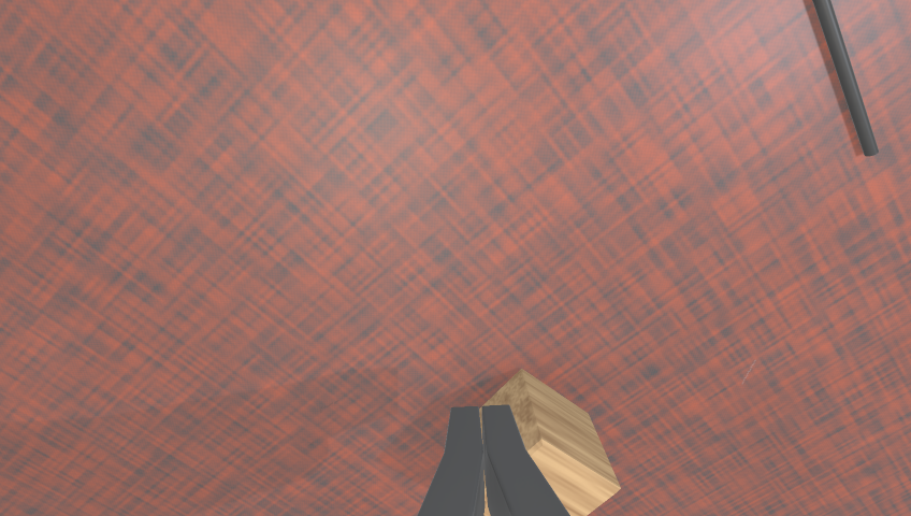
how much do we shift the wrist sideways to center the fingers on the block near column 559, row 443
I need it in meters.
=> Right: 0.028 meters
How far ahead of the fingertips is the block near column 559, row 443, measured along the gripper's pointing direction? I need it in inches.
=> 0.3 inches
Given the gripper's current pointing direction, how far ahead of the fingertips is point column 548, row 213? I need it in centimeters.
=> 3.6 centimeters
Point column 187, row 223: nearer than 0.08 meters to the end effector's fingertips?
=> No
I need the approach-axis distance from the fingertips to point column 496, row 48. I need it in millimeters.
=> 31 millimeters
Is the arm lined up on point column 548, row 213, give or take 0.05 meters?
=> No
